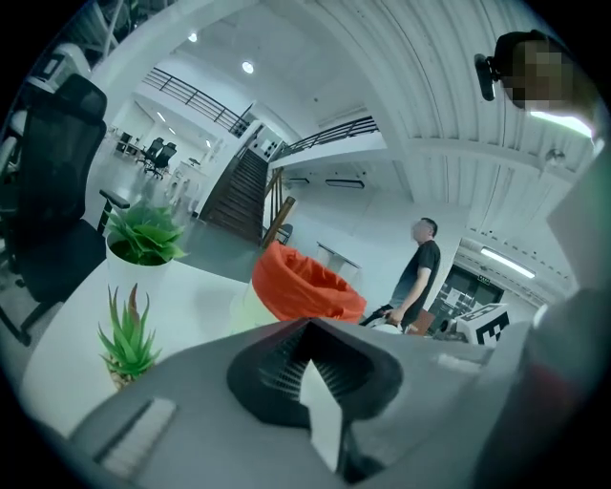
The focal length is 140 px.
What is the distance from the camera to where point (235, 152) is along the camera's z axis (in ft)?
6.574

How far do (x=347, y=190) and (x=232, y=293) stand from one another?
3477mm

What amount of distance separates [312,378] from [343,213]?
318.9 cm

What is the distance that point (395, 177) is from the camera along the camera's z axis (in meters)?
2.248

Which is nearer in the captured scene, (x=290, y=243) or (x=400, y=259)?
(x=400, y=259)

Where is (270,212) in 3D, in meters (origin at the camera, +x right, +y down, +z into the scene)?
(-0.889, -0.824, 3.369)

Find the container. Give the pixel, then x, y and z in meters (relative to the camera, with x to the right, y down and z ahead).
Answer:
(301, 285), at (-0.006, 0.040, 0.147)

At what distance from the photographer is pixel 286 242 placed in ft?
13.124

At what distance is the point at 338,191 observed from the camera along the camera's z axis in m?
3.441

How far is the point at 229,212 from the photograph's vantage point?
2.645 metres

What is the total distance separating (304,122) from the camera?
4.237m

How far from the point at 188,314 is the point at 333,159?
2969mm

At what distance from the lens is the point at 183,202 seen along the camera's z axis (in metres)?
2.008

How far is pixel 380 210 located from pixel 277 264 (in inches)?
117.12

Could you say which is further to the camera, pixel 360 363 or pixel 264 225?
pixel 264 225

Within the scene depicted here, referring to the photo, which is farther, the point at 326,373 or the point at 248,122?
the point at 248,122

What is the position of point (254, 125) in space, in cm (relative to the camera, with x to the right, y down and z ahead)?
(-95.4, -218.3, 205.5)

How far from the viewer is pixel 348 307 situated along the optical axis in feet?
0.482
